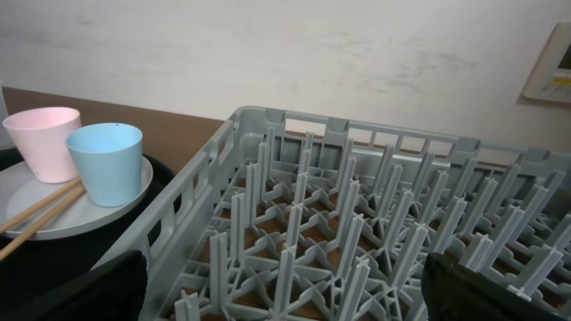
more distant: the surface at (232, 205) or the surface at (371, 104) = surface at (371, 104)
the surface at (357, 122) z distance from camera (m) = 0.430
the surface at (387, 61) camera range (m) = 0.543
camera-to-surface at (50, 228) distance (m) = 0.317
